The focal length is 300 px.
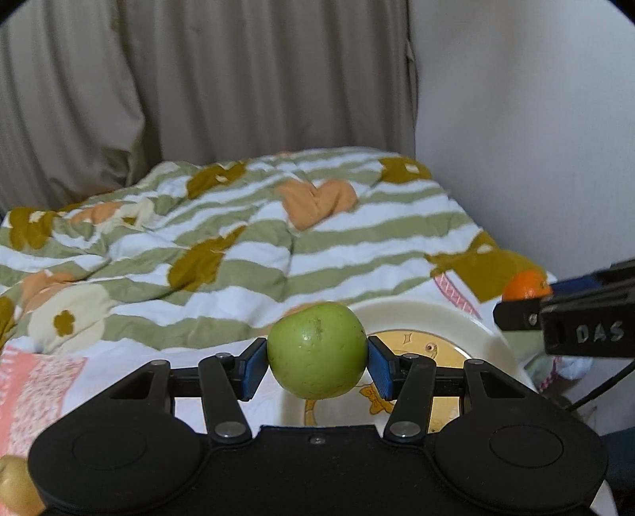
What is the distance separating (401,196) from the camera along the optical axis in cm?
78.9

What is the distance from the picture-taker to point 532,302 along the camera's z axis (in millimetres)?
116

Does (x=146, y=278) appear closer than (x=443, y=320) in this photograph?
No

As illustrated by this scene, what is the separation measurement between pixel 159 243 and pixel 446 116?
3.315 ft

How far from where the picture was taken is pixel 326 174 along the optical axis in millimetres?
932

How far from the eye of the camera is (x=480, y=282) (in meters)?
0.442

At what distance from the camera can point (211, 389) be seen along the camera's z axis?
0.081 m

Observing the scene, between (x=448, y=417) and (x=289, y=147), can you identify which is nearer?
(x=448, y=417)

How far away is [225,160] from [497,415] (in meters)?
1.345

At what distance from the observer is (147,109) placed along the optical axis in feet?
2.925

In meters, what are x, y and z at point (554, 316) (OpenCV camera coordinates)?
(0.089, 0.015, 0.085)

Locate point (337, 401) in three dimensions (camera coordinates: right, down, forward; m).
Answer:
(0.016, 0.100, 0.224)

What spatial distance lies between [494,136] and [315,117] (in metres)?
0.748

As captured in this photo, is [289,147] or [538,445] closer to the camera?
[538,445]

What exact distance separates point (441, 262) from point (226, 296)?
414 millimetres

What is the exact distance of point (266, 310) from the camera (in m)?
0.527

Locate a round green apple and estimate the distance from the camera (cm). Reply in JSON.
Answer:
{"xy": [316, 366], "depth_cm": 12.5}

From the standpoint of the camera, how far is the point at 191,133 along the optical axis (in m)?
1.053
